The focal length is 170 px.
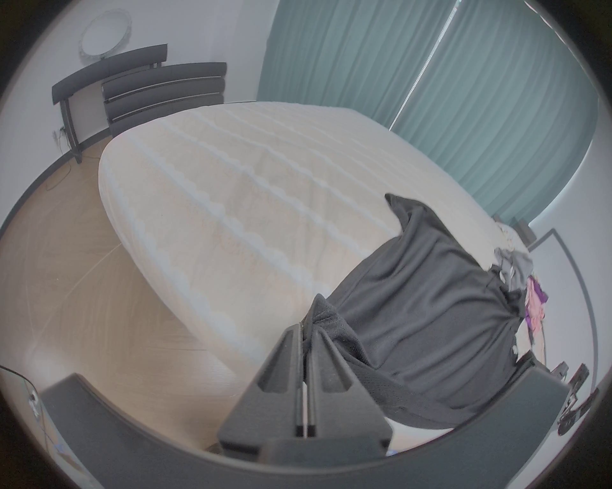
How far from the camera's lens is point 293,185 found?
0.23 m

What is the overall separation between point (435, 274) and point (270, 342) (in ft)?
0.76

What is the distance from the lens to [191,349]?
37.4 cm

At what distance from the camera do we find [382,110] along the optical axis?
3.732 ft

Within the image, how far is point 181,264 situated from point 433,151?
1800 millimetres

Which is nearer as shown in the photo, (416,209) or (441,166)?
(416,209)

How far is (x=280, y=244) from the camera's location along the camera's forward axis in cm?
16.9

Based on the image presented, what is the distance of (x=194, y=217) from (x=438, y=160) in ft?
5.87

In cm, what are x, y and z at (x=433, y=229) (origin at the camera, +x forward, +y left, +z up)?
(27.1, -25.0, 3.0)

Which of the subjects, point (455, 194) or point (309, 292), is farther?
point (455, 194)

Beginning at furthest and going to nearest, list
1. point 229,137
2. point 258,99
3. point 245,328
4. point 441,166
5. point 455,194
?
point 258,99, point 441,166, point 455,194, point 229,137, point 245,328

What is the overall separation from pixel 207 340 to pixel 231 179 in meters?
0.19

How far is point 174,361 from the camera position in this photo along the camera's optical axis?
13.20 inches

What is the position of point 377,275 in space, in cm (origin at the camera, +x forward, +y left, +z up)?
(17.4, -8.0, -3.5)

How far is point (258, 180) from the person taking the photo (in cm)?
21.3

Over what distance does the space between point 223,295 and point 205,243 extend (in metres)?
0.06

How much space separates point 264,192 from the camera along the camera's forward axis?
0.20 m

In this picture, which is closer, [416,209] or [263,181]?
[263,181]

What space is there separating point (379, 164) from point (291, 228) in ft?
1.15

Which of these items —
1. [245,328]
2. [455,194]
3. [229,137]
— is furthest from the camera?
[455,194]

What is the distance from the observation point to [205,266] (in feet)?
0.44

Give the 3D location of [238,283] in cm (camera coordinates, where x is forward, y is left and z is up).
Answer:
(13.6, 5.9, -3.4)

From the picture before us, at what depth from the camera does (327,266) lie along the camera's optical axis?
6.75 inches
